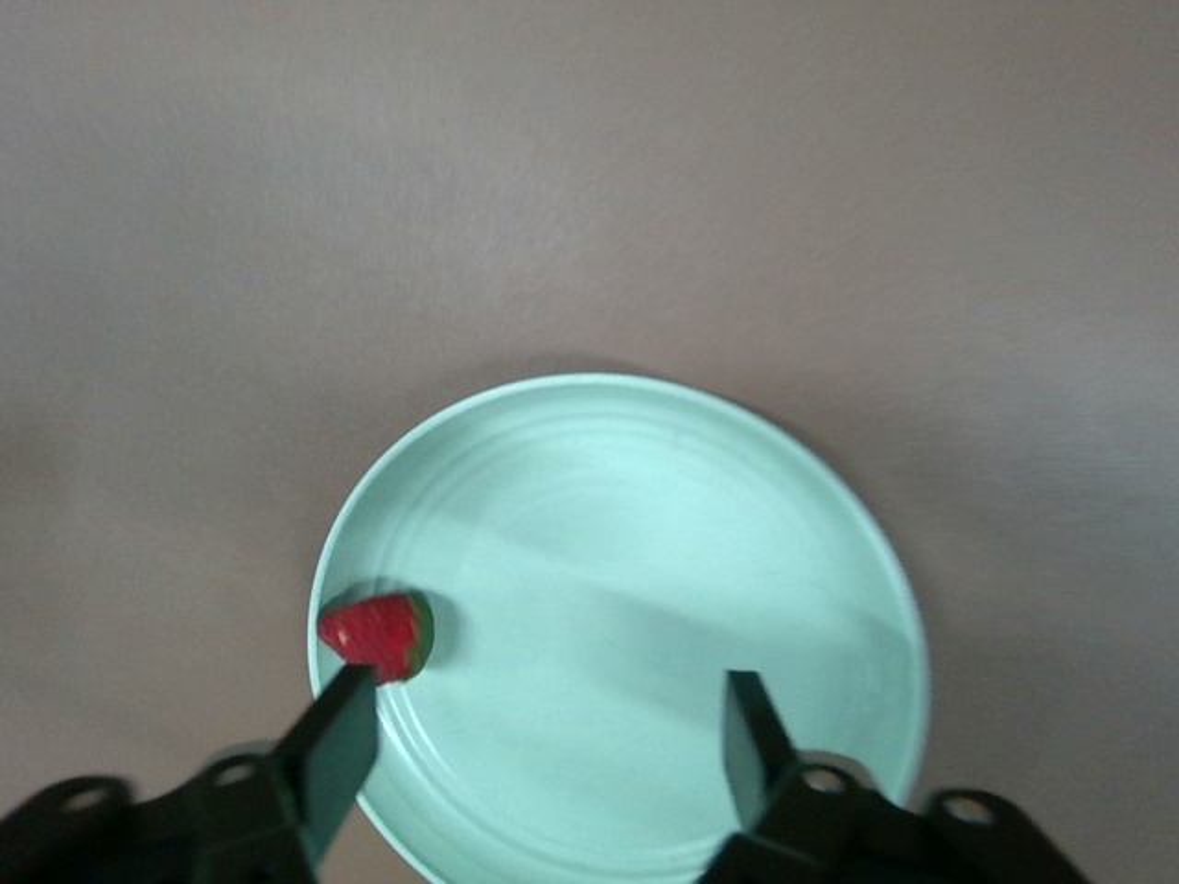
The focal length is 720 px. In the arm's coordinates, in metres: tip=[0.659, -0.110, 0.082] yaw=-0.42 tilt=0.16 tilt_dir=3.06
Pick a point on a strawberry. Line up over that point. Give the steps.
Strawberry: at (382, 630)
Spot straight below the gripper: (602, 597)
Offset right in the picture ~ -0.073 m
Offset up in the picture ~ -0.008 m
Picture right, in the arm's axes = (cos(yaw), sin(yaw)) = (cos(-0.42), sin(-0.42)) = (0.913, -0.408)
Picture up, in the arm's axes = (-sin(yaw), cos(yaw)) = (0.408, 0.913)
Move = offset right * picture right + offset up * picture up = -0.073 * (0.913, -0.408) + (-0.008) * (0.408, 0.913) = (-0.070, 0.022) m
Target = tip + move = (0.659, -0.110) + (-0.070, 0.022) = (0.589, -0.088) m
Length of the move = sqrt((-0.070)**2 + 0.022**2) = 0.073 m
Lined up to begin with (within 0.02 m)? 0.073 >= 0.02, so no
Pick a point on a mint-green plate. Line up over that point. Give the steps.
Mint-green plate: at (616, 538)
Spot straight below the gripper: (602, 597)
Offset right in the picture ~ 0.005 m
Offset up in the picture ~ 0.021 m
Picture right, in the arm's axes = (cos(yaw), sin(yaw)) = (cos(-0.42), sin(-0.42)) = (0.913, -0.408)
Picture up, in the arm's axes = (-sin(yaw), cos(yaw)) = (0.408, 0.913)
Move = offset right * picture right + offset up * picture up = 0.005 * (0.913, -0.408) + 0.021 * (0.408, 0.913) = (0.013, 0.017) m
Target = tip + move = (0.659, -0.110) + (0.013, 0.017) = (0.672, -0.093) m
Length of the move = sqrt(0.013**2 + 0.017**2) = 0.021 m
Lined up to begin with (within 0.02 m)? 0.021 >= 0.02, so no
